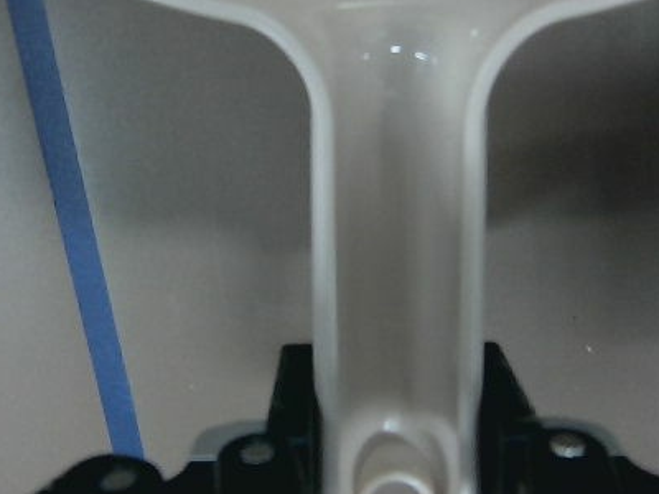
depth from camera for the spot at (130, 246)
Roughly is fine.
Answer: 22 centimeters
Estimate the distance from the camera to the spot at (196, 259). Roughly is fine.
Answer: 22 centimeters
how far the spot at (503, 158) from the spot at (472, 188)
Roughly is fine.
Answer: 6 centimeters
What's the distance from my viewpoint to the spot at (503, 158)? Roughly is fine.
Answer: 20 centimeters
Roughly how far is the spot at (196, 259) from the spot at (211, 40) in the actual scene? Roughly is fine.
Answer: 6 centimeters
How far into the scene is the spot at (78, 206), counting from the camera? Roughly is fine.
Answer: 21 centimeters
